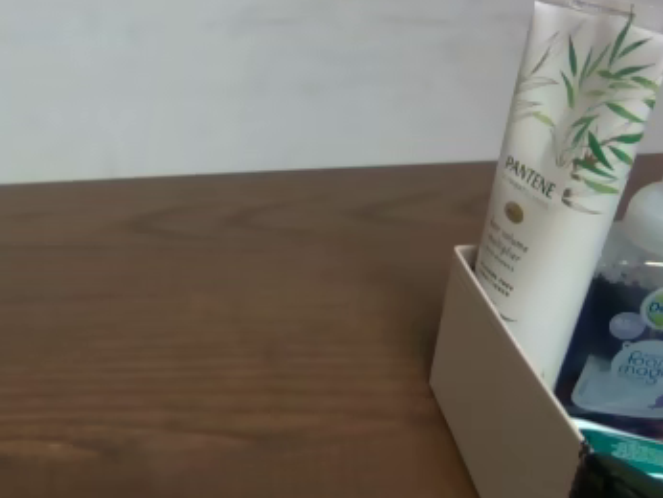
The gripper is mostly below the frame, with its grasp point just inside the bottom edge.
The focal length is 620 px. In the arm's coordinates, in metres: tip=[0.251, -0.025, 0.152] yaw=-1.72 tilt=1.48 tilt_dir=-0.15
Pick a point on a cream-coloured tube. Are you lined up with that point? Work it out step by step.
Cream-coloured tube: at (598, 45)
Where the gripper would land, going straight down: below the image
Gap right in the image ≈ 0.121 m
Gap up in the image ≈ 0.166 m
Image right, in the arm's axes = (cos(yaw), sin(yaw)) = (cos(-1.72), sin(-1.72)) = (-0.149, -0.989)
Image up, in the arm's axes = (-sin(yaw), cos(yaw)) = (0.989, -0.149)
Move = gap right × image right + gap up × image up = 0.121 × (-0.149, -0.989) + 0.166 × (0.989, -0.149) = (0.146, -0.144) m
Goal = tip + move = (0.251, -0.025) + (0.146, -0.144) = (0.397, -0.169) m
Distance to move = √(0.146² + (-0.144)²) = 0.205 m
Lined up (within 0.02 m)? 0.205 ≥ 0.02, so no
